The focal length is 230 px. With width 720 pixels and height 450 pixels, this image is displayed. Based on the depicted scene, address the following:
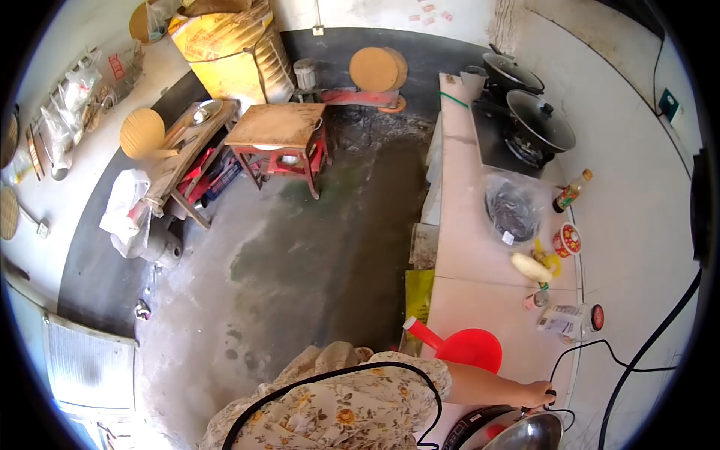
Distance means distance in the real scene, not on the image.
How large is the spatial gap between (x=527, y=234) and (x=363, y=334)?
39.83 inches

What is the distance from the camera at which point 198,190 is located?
4.550ft

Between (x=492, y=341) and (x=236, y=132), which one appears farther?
(x=236, y=132)

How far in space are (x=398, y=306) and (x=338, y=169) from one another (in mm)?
1112

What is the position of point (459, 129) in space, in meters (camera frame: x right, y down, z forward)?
(0.448, -0.348, 0.889)

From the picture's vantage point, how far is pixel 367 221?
157.5 centimetres

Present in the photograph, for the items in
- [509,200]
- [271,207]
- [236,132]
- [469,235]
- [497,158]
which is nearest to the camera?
[509,200]

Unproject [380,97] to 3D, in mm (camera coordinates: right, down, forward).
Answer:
(206, -932, 1764)

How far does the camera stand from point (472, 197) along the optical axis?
0.697 meters

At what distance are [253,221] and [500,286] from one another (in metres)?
1.554

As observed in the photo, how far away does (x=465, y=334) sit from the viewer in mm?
444

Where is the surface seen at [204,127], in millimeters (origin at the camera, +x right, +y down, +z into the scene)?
(-999, -542, 1225)

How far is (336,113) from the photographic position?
81.57 inches

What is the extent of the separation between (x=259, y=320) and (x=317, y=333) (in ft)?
1.248

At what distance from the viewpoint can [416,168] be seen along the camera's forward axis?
1742 mm

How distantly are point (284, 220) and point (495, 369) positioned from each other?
1498mm

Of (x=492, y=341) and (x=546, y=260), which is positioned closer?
(x=492, y=341)

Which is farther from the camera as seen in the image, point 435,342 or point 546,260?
point 546,260

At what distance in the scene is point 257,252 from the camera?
1483mm

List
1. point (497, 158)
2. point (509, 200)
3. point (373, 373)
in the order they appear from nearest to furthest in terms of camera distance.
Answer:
point (373, 373) < point (509, 200) < point (497, 158)

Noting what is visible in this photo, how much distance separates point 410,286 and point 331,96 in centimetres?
163.7

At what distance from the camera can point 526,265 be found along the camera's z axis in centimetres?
54.5

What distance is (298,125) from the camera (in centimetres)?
124.0
